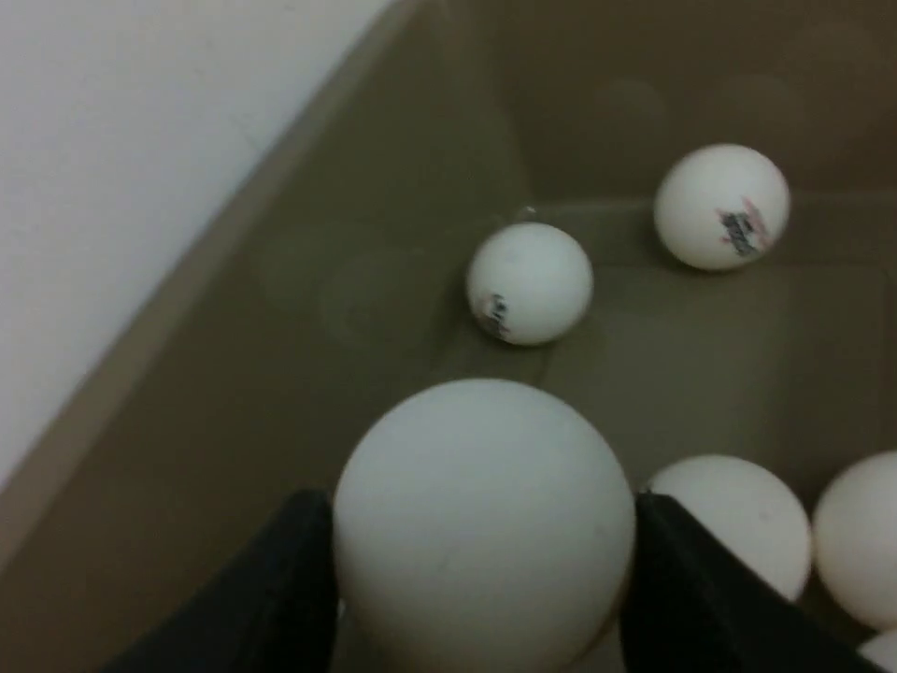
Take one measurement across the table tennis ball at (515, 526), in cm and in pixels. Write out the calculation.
Physical size ~ 3.8 cm
Endpoints: (334, 526), (633, 526)
Apparent size = 633 - 334 = 299 px
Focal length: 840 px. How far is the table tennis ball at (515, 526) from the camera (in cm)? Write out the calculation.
Depth = focal length * physical size / apparent size = 840 * 3.8 / 299 = 10.7 cm
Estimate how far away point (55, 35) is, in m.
0.167
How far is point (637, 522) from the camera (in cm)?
11.0
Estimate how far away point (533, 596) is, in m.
0.100
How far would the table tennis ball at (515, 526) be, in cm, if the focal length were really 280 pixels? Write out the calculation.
Depth = focal length * physical size / apparent size = 280 * 3.8 / 299 = 3.6 cm
